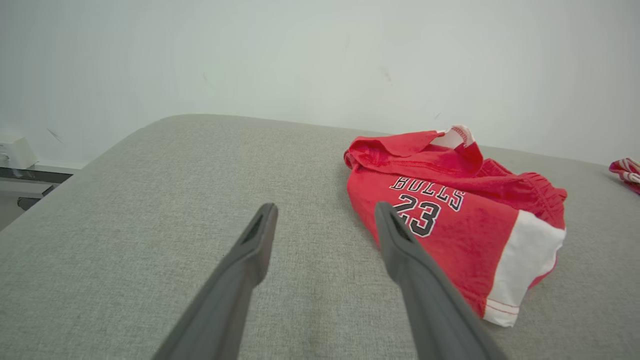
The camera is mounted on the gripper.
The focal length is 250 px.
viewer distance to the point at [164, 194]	25.3 centimetres
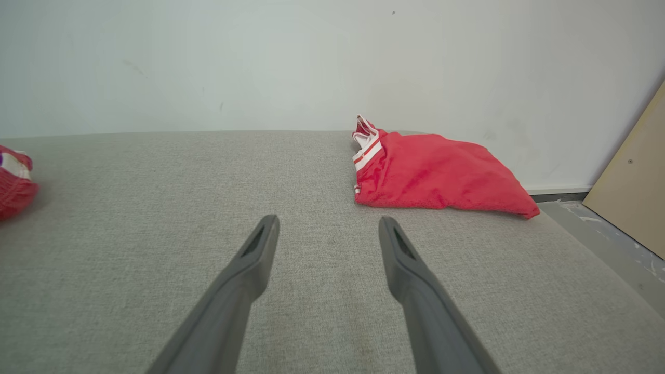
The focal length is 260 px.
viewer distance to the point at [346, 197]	26.5 centimetres
